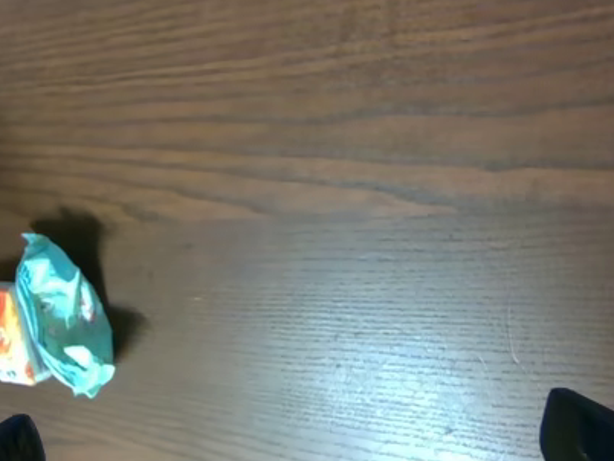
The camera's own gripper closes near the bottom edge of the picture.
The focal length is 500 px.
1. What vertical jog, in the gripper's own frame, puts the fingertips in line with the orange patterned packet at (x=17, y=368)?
down by 5.8 inches
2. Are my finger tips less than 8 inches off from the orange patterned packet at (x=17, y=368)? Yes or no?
no
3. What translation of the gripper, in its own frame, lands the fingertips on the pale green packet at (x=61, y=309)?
left by 5.7 inches / down by 3.7 inches / forward by 8.4 inches
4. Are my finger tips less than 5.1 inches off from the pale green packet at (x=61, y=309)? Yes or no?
no
